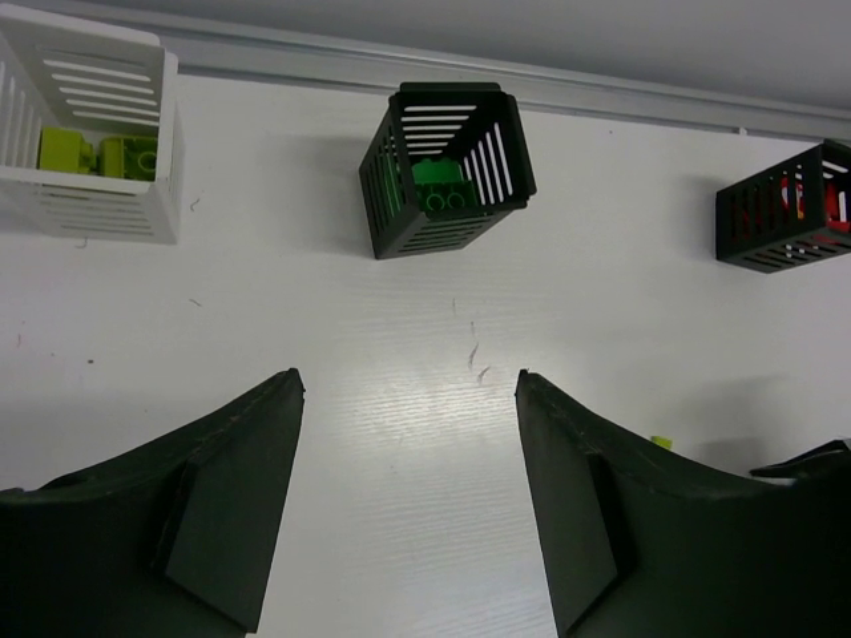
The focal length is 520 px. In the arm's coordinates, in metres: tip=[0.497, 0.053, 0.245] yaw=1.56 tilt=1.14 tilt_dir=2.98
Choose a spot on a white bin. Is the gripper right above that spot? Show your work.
White bin: at (93, 79)
Where the gripper would land: (316, 422)
Offset right in the picture ≈ -0.141 m
Offset up in the picture ≈ 0.183 m
Picture right, in the arm's axes = (cos(yaw), sin(yaw)) = (cos(1.56), sin(1.56)) = (0.011, 1.000)
Picture up, in the arm's axes = (-sin(yaw), cos(yaw)) = (-1.000, 0.011)
Move = offset right × picture right + offset up × picture up = -0.141 × (0.011, 1.000) + 0.183 × (-1.000, 0.011) = (-0.185, -0.139) m
Goal = tip + move = (0.497, 0.053) + (-0.185, -0.139) = (0.312, -0.086) m
Length of the move = √((-0.185)² + (-0.139)²) = 0.231 m
Lined up (within 0.02 m)? 0.231 ≥ 0.02, so no
